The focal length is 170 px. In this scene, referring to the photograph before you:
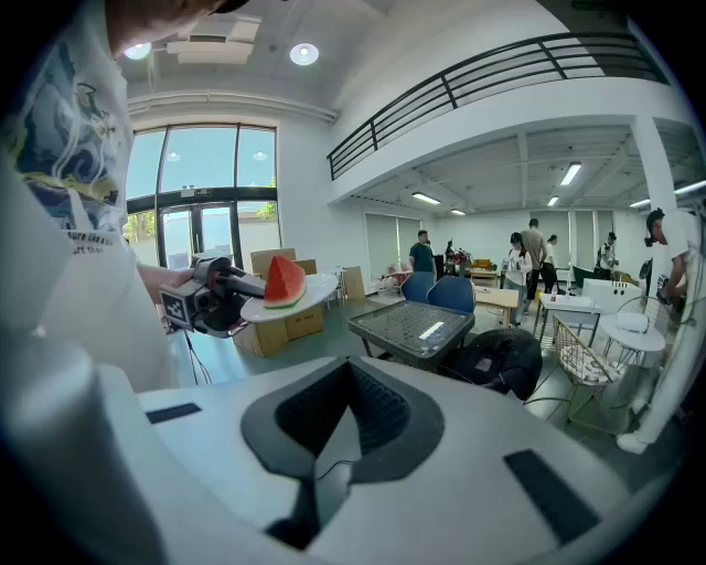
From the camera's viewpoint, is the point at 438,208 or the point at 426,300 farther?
the point at 438,208

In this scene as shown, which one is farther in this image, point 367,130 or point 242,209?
point 242,209

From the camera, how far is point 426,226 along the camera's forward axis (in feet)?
21.221

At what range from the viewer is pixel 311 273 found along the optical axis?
2254mm

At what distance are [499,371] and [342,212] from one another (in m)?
4.265

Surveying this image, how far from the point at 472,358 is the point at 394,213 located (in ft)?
17.339

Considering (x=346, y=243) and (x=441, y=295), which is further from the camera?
(x=346, y=243)

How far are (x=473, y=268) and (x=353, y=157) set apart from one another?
5.244 metres

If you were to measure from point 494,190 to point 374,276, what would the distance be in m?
4.202

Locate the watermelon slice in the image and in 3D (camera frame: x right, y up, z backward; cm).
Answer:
(286, 283), at (-9.3, -0.7, -22.1)

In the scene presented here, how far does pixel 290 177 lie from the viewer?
3.280 meters

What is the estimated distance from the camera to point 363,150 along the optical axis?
9.126 feet

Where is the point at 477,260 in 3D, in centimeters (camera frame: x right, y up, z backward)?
(449.1, 62.7, -527.4)

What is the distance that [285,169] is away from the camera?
318.9 cm

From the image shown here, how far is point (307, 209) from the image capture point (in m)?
3.601

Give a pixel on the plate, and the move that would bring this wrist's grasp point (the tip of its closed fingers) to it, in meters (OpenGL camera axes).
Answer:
(314, 294), offset (-0.048, 0.031, -0.124)

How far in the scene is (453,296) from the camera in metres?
1.297

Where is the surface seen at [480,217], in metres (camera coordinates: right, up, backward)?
(4.611, 2.196, -5.046)

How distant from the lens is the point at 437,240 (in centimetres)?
654.3
